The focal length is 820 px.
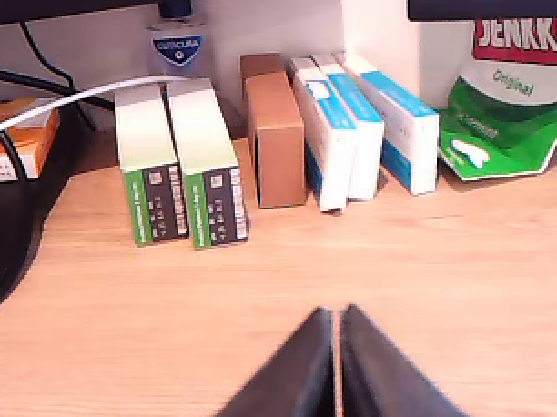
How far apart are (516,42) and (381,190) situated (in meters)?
0.143

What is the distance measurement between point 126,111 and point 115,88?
1.47 inches

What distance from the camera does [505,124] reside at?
55.3 cm

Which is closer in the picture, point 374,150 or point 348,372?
point 348,372

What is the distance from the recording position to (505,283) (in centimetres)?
41.4

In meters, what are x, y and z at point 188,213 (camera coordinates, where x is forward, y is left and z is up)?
(0.457, 0.050, -0.003)

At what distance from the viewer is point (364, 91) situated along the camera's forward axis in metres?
0.547

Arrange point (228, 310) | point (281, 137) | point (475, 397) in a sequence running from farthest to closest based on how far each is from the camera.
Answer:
point (281, 137)
point (228, 310)
point (475, 397)

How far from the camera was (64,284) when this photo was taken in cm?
44.7

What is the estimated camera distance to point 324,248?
18.04 inches

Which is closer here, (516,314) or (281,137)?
(516,314)

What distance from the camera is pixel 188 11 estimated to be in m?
0.558

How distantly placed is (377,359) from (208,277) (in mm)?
335

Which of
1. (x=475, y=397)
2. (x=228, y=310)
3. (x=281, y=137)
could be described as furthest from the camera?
(x=281, y=137)

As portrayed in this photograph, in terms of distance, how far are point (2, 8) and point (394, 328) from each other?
28.0cm

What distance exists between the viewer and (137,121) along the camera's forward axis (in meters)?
0.527

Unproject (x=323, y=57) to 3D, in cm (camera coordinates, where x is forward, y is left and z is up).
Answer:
(59.5, -3.3, 11.1)

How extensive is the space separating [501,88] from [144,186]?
262 millimetres

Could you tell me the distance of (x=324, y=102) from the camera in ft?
1.688

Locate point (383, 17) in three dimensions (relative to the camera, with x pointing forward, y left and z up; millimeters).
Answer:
(584, -76, 138)

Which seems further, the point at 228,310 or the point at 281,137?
the point at 281,137

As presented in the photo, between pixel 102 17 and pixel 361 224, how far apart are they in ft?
0.821

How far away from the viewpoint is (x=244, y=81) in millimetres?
557
